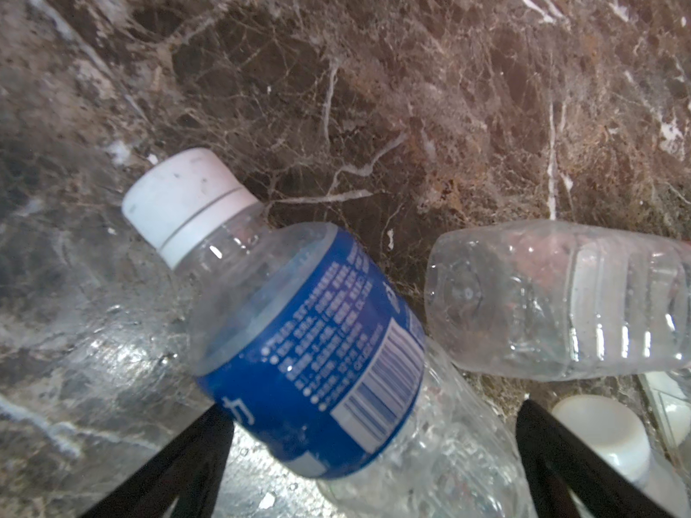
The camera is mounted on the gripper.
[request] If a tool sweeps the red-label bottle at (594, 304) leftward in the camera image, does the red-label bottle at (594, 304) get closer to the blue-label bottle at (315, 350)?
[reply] yes
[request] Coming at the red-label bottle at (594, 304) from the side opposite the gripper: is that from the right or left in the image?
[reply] right
